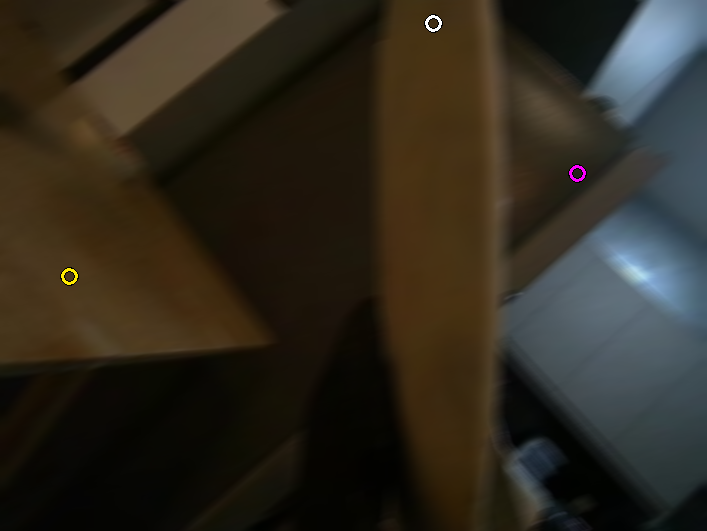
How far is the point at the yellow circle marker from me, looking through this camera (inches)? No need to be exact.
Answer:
roughly 11 inches
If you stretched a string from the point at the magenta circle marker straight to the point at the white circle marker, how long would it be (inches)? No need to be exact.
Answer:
roughly 36 inches
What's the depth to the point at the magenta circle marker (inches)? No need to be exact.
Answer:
roughly 34 inches
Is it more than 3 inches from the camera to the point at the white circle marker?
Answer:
no
